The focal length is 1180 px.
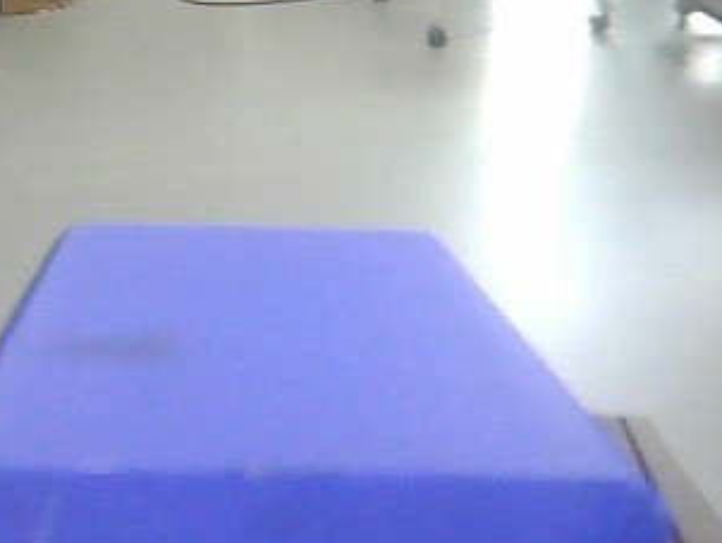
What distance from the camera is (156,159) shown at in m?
2.60

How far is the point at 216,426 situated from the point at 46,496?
13 millimetres

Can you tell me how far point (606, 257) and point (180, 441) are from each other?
7.412 ft

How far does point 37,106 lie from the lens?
2.82 m

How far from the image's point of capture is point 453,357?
0.09 meters

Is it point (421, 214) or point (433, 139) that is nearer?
point (421, 214)

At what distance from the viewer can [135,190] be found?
2464 mm

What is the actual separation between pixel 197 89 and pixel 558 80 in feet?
3.01

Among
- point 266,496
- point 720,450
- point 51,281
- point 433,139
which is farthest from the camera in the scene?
point 433,139

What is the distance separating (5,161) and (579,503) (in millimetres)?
2622

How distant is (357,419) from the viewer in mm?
82

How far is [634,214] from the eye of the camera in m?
2.44

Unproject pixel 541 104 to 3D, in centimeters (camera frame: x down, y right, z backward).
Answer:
(-40.7, 43.3, -292.1)

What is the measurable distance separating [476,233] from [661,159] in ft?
1.85

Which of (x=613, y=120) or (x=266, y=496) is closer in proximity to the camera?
(x=266, y=496)

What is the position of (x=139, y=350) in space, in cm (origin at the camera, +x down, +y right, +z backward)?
(0.6, -1.7, -8.9)

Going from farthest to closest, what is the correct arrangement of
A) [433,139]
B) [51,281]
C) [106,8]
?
[106,8], [433,139], [51,281]

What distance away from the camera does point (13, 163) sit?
100.26 inches

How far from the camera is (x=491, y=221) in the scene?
2.40 m

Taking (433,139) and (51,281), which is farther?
(433,139)

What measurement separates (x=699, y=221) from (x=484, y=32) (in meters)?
1.15

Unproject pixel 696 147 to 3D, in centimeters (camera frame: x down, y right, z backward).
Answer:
(-27.9, 73.9, -272.8)

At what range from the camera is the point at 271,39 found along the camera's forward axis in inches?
129.04
